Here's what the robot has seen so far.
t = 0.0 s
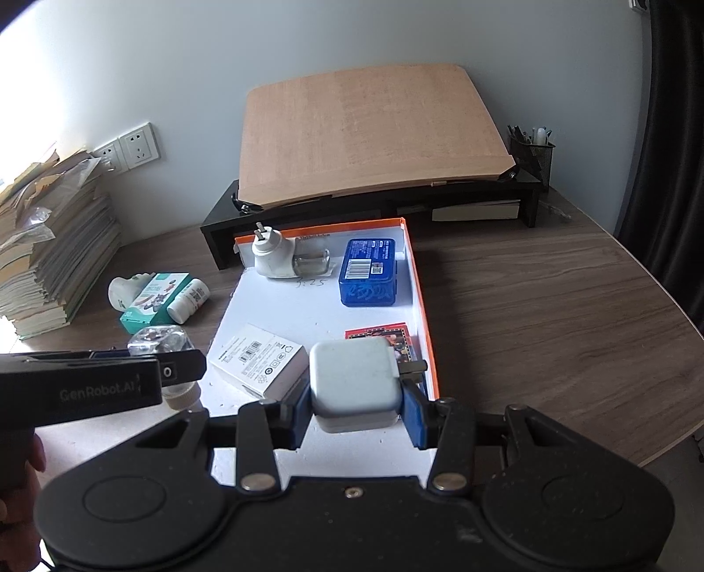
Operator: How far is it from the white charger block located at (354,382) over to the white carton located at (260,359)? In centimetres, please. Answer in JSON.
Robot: {"result_cm": 17.1}
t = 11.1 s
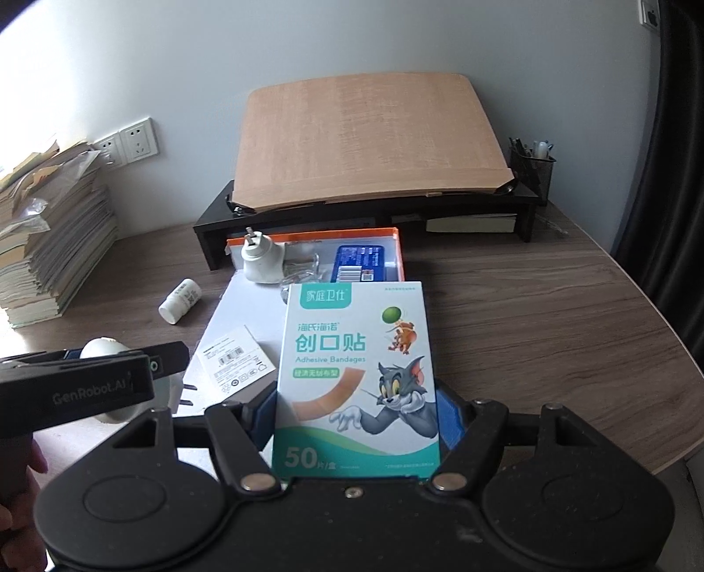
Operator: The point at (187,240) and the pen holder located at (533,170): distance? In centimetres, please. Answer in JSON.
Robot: {"result_cm": 65.1}
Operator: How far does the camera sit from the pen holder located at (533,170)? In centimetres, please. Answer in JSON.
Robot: {"result_cm": 49.3}
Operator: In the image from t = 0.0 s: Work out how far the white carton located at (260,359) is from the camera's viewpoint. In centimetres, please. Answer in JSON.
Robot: {"result_cm": 27.8}
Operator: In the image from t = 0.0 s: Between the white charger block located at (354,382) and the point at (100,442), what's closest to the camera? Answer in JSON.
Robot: {"result": "white charger block located at (354,382)"}
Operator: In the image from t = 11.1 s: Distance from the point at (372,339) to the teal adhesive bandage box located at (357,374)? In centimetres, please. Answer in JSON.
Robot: {"result_cm": 1.7}
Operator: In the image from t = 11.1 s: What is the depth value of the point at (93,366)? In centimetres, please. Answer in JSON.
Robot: {"result_cm": 9.2}
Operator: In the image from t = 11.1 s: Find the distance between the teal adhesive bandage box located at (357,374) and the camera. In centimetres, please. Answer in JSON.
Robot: {"result_cm": 12.7}
